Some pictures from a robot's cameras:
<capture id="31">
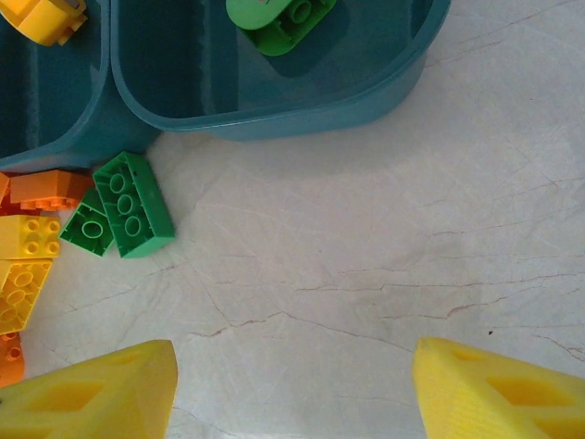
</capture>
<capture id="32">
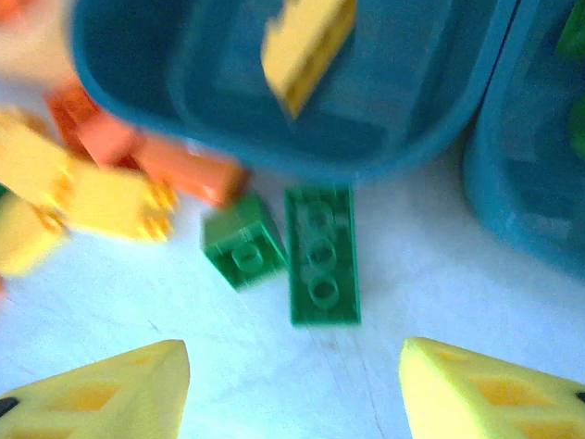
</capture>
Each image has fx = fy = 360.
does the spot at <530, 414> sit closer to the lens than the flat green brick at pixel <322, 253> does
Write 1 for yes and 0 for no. 1
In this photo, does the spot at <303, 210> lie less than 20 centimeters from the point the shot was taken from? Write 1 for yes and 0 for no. 1
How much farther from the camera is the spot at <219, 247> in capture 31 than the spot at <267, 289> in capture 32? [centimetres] 4
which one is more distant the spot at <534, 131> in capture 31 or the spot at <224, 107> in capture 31 spot at <224, 107> in capture 31
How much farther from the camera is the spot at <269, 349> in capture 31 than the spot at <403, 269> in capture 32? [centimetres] 3
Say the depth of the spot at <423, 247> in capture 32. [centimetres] 18
